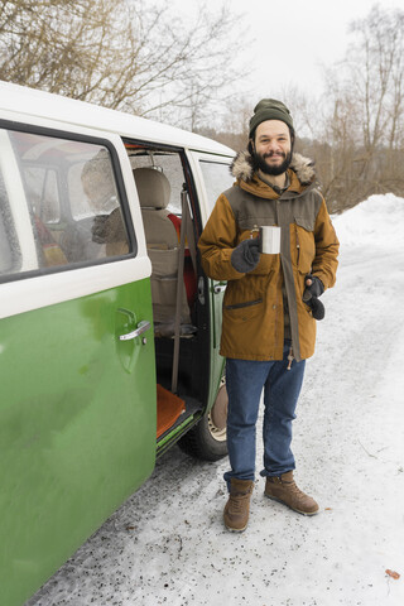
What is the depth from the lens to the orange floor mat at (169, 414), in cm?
276.6
